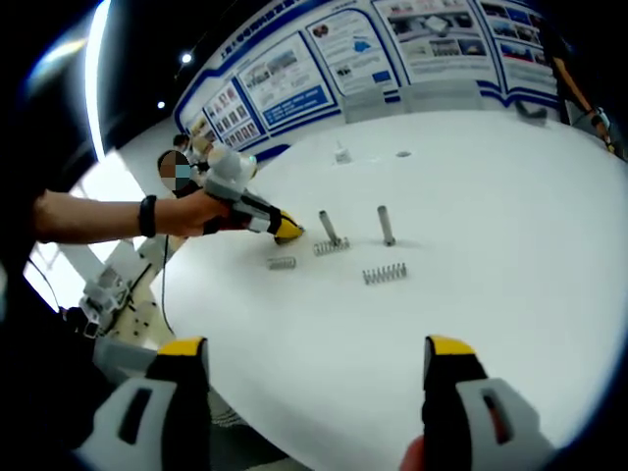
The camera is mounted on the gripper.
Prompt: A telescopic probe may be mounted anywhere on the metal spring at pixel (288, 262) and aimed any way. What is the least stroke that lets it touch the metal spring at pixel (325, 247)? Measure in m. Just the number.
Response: 0.03

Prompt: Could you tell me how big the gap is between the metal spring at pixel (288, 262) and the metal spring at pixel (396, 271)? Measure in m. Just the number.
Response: 0.12

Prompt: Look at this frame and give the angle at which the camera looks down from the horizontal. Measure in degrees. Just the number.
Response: 34

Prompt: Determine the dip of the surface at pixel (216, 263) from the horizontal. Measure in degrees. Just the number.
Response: 0

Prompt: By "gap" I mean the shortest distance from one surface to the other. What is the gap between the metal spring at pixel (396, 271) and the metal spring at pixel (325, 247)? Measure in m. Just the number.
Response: 0.06

